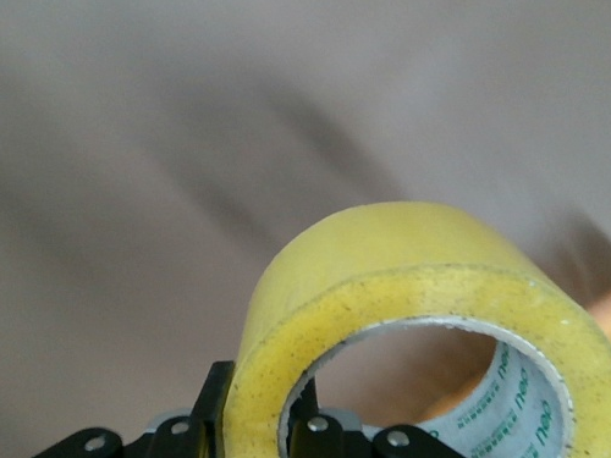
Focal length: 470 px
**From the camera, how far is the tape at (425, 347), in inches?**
~14.2 inches

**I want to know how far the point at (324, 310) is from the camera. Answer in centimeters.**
~11.7 centimeters

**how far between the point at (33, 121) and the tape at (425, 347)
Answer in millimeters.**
~368 millimeters

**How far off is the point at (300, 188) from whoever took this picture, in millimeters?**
~368 millimeters

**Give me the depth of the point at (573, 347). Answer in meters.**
~0.118 meters

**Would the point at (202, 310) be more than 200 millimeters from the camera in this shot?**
yes

